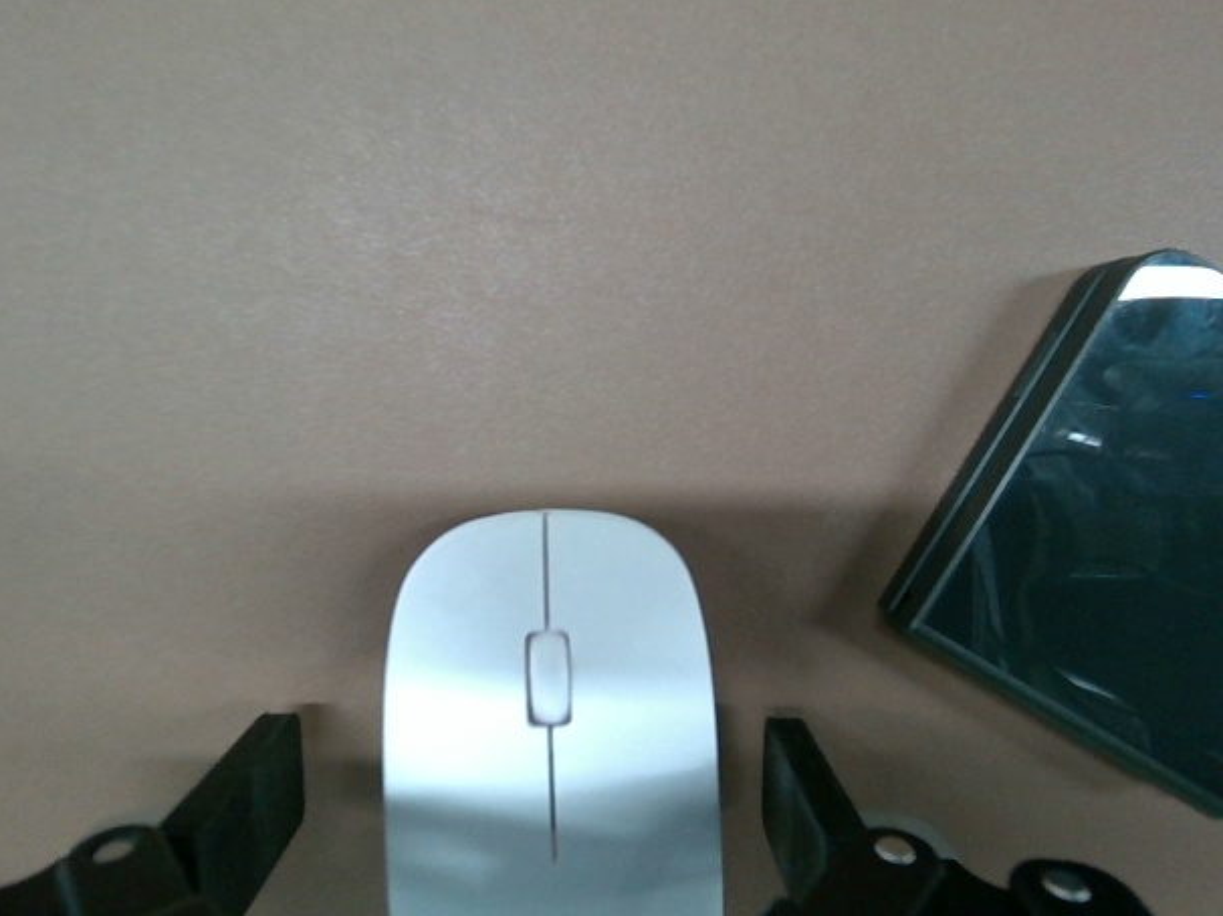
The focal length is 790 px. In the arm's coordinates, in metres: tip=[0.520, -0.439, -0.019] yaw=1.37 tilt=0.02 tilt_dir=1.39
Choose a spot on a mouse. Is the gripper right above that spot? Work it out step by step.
Mouse: at (547, 763)
Spot straight below the gripper: (534, 736)
Offset right in the image ~ 0.004 m
Offset up in the image ~ 0.011 m, after correcting for the viewing angle (in raw pixels, the point is below the landing spot)
Image right, in the arm's axes = (cos(yaw), sin(yaw)) = (cos(1.37), sin(1.37)) = (0.199, 0.980)
Image up, in the arm's axes = (-sin(yaw), cos(yaw)) = (-0.980, 0.199)
Move = offset right * image right + offset up * image up = 0.004 * (0.199, 0.980) + 0.011 * (-0.980, 0.199) = (-0.010, 0.006) m
Target = tip + move = (0.520, -0.439) + (-0.010, 0.006) = (0.510, -0.433) m
Length of the move = sqrt((-0.010)**2 + 0.006**2) = 0.012 m
Lined up (within 0.02 m)? 0.012 < 0.02, so yes
